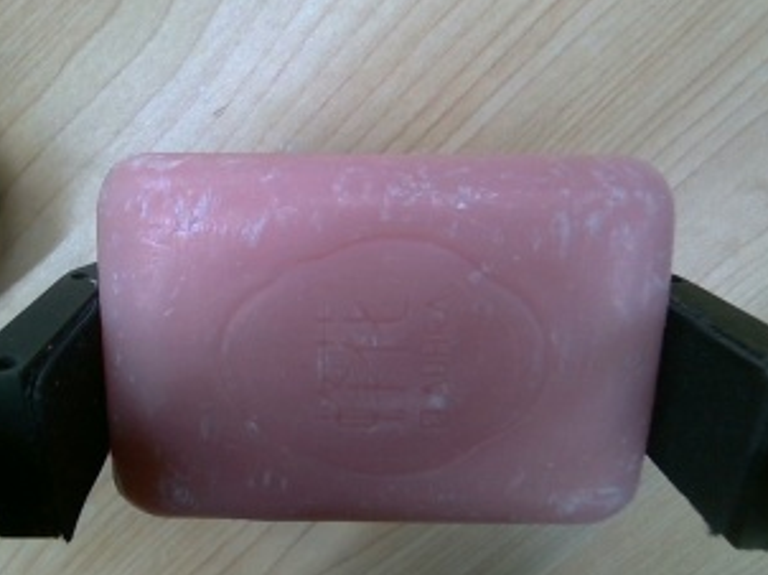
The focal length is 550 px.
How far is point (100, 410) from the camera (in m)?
0.076
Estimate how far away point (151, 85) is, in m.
0.126
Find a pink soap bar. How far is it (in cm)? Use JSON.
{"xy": [385, 314], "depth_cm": 6.8}
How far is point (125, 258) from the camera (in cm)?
6.7
